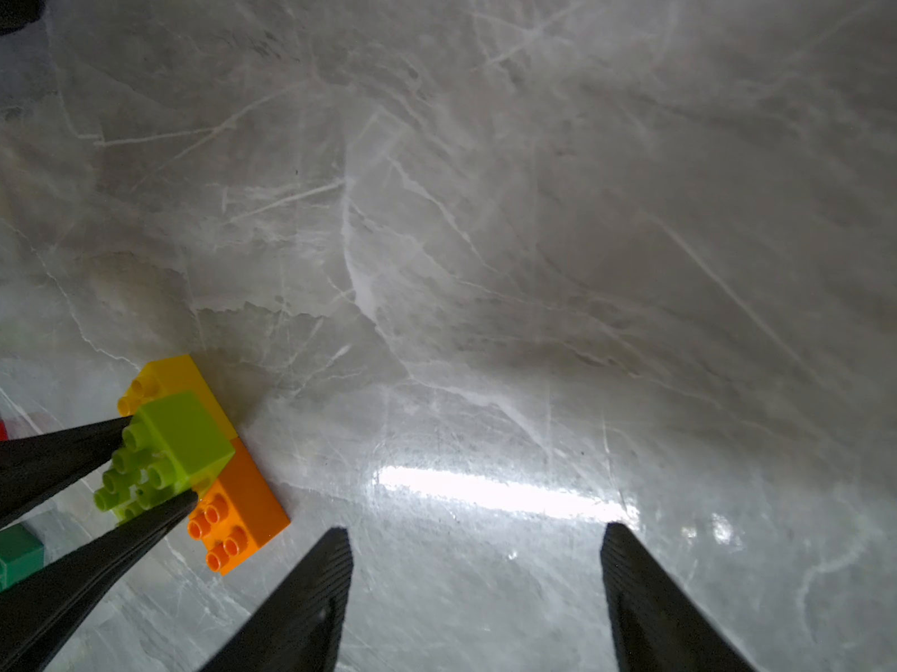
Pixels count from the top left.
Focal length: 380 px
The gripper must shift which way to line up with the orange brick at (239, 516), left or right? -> I'd say left.
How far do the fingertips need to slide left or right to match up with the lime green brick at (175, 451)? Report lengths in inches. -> Just about 4.2 in left.
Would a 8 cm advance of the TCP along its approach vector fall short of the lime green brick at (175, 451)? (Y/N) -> N.
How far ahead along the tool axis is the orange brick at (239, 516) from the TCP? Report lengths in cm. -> About 5.4 cm, forward only.
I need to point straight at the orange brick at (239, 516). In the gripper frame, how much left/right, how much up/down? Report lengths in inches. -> Go 4.0 in left and 2.2 in down.
